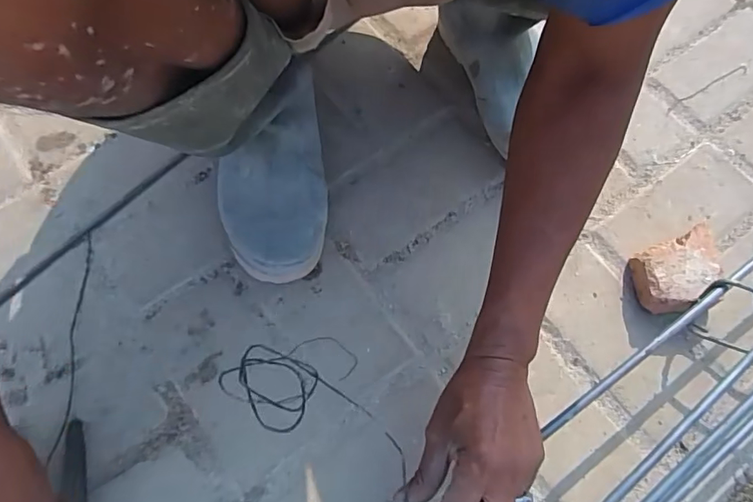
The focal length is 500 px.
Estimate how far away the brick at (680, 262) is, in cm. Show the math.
Edge pixels: (635, 293), (718, 252)
True size: about 9.5 cm
Size in pixels = sqrt((718 - 635)^2 + (293 - 252)^2) = 93 px
Distance = focal length * true size / size in pixels = 500 * 9.5 / 93 = 51.1 cm
